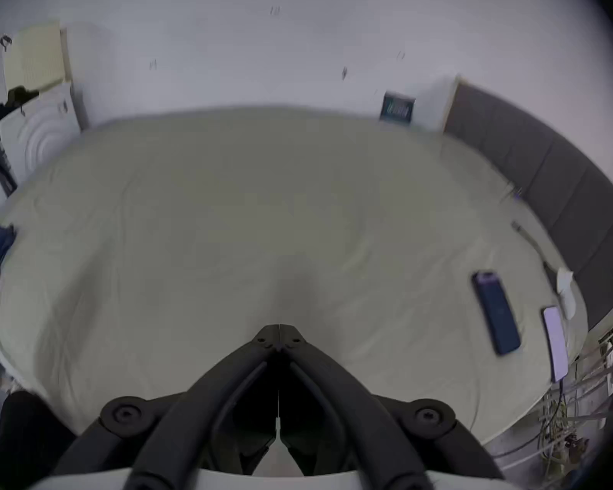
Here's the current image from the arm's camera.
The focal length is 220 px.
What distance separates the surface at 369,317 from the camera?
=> 25.5 centimetres
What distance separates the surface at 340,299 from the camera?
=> 26.7 centimetres
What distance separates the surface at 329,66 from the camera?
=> 78.7 centimetres
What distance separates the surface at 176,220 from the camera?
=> 31.7 centimetres
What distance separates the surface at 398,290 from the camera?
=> 28.4 centimetres
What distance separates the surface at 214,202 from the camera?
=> 35.4 centimetres
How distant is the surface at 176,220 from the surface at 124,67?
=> 121.5 centimetres
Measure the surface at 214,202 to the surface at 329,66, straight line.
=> 91.1 centimetres
